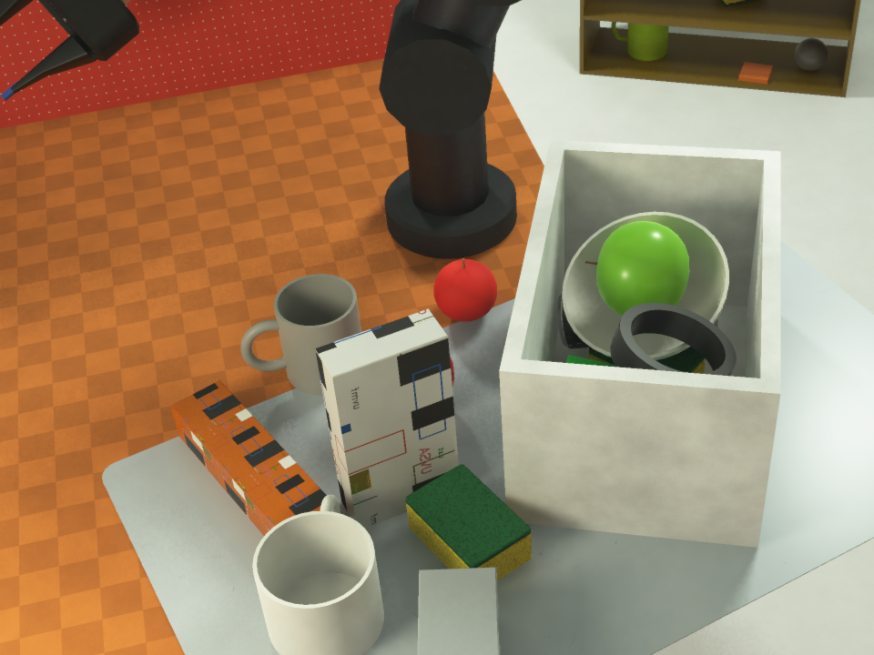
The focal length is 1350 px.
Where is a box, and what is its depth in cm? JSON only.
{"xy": [389, 413], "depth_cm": 102.9}
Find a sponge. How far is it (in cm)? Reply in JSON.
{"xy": [468, 524], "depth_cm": 104.7}
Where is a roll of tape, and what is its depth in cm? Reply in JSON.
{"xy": [675, 328], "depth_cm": 107.2}
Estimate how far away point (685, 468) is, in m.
1.014
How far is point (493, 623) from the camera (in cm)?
94.5
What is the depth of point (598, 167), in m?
1.193
